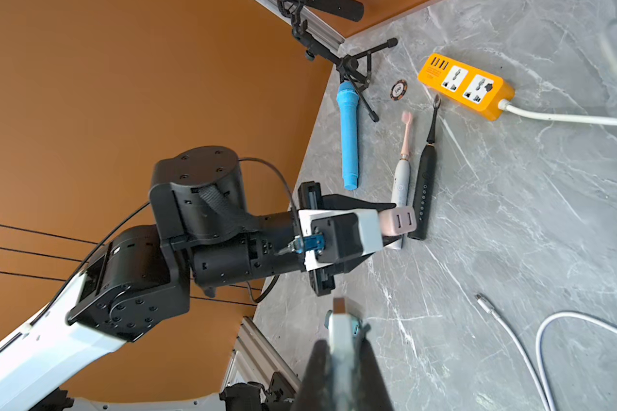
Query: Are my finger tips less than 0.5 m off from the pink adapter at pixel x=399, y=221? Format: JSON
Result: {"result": true}
